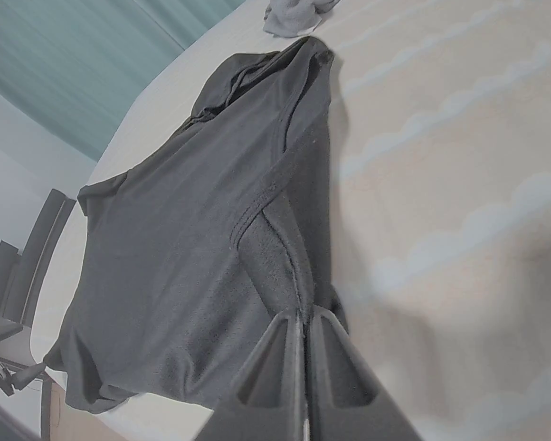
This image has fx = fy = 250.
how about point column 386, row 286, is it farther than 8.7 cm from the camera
Yes.
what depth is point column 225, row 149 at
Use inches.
9.5 in.
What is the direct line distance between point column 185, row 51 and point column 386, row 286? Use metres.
1.374 m.
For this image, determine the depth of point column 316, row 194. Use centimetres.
14.5 cm.
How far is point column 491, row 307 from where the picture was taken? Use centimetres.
7.8 cm.
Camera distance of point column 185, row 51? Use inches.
40.8 in.
